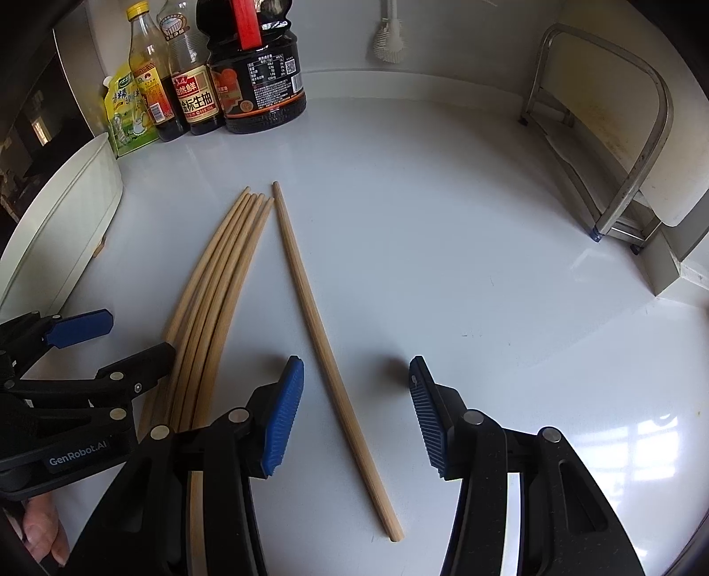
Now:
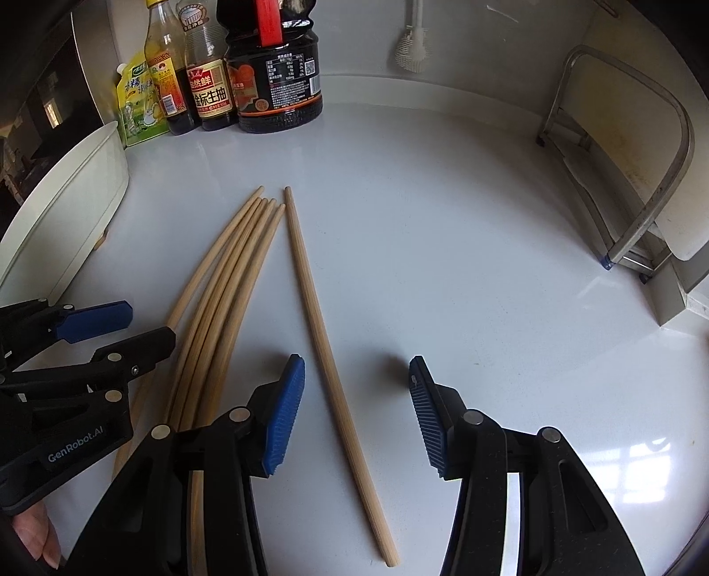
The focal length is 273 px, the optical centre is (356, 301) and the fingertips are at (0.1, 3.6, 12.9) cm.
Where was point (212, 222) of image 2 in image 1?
[206, 224]
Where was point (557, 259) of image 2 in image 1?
[545, 235]
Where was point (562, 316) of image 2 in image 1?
[554, 291]
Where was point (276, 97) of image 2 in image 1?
[260, 97]
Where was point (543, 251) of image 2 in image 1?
[530, 228]
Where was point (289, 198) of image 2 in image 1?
[277, 192]
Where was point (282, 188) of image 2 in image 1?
[270, 184]
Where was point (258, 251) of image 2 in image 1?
[247, 246]
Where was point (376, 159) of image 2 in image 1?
[360, 150]
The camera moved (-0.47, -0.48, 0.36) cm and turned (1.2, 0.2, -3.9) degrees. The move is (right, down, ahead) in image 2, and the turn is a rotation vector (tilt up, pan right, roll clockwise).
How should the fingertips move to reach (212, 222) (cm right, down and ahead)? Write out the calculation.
Same point in image 1: (206, 224)
Lens distortion: too large to triangulate
Estimated depth ≈ 17.5 cm
Right of the camera ≈ -10.6 cm
Down from the camera ≈ -5.8 cm
From the fingertips = (right, down, depth) - fingertips = (-10.6, -5.8, 17.5) - (0.1, 3.6, 12.9) = (-10.7, -9.4, 4.6) cm
Would the fingertips close on that exact spot? no
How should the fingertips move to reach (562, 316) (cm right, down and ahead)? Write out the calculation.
Same point in image 1: (554, 291)
Lens distortion: too large to triangulate
Estimated depth ≈ 13.8 cm
Right of the camera ≈ 13.3 cm
Down from the camera ≈ 0.9 cm
From the fingertips = (right, down, depth) - fingertips = (13.3, 0.9, 13.8) - (0.1, 3.6, 12.9) = (13.2, -2.7, 0.9) cm
Would the fingertips close on that exact spot? no
